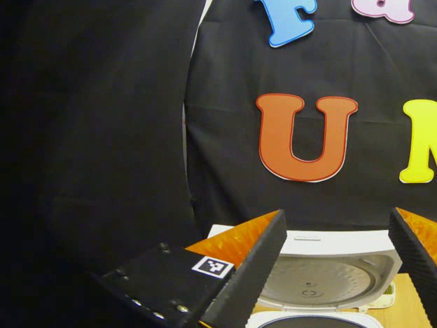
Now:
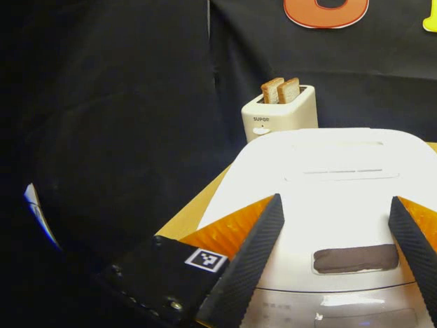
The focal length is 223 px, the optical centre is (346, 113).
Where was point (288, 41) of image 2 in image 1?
[264, 188]
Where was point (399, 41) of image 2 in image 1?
[374, 194]
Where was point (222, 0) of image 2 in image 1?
[197, 129]
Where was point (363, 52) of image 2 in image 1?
[337, 206]
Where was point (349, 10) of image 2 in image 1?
[324, 164]
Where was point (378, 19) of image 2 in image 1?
[354, 172]
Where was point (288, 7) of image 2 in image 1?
[263, 153]
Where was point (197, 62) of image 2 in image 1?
[175, 190]
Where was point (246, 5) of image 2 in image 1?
[221, 140]
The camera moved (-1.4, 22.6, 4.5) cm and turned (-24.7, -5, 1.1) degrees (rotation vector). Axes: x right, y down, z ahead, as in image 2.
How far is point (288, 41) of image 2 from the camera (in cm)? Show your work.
Same point in image 1: (264, 188)
Lens distortion: too large to triangulate
Estimated depth ~ 63.0 cm
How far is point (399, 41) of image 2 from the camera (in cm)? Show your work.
Same point in image 1: (374, 194)
Lens distortion: too large to triangulate
Estimated depth ~ 60.7 cm
